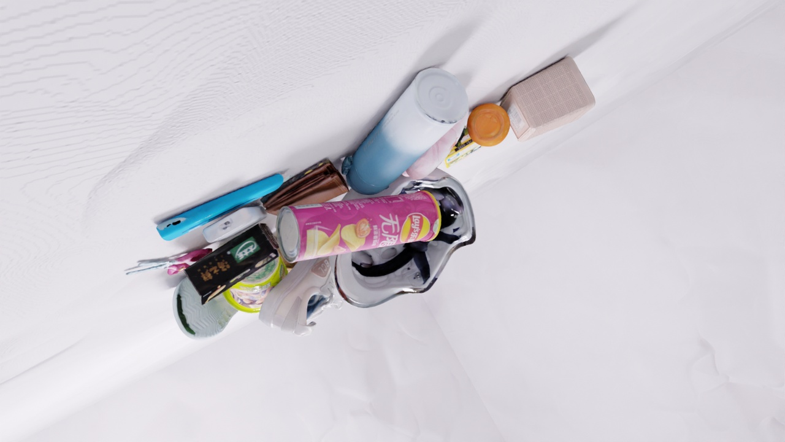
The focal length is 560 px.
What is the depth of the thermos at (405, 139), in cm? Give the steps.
Edge pixels: (458, 80), (350, 188)
Actual span parallel to the image plane ≈ 17.8 cm
Apparent span = √((458 − 350)² + (188 − 80)²) = 153 px
Distance from the camera = focal length × actual span / apparent span = 560 × 17.8 / 153 = 65.2 cm
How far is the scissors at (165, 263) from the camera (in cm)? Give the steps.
Edge pixels: (125, 271), (206, 255)
Actual span parallel to the image plane ≈ 10.7 cm
Apparent span = √((206 − 125)² + (271 − 255)²) = 83 px
Distance from the camera = focal length × actual span / apparent span = 560 × 10.7 / 83 = 72.2 cm
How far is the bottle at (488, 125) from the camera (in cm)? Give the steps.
Edge pixels: (466, 125), (510, 125)
Actual span parallel to the image plane ≈ 7.2 cm
Apparent span = 510 − 466 = 44 px
Distance from the camera = focal length × actual span / apparent span = 560 × 7.2 / 44 = 91.6 cm
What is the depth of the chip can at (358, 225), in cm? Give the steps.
Edge pixels: (277, 236), (440, 216)
Actual span parallel to the image plane ≈ 21.4 cm
Apparent span = √((440 − 277)² + (236 − 216)²) = 164 px
Distance from the camera = focal length × actual span / apparent span = 560 × 21.4 / 164 = 73.1 cm
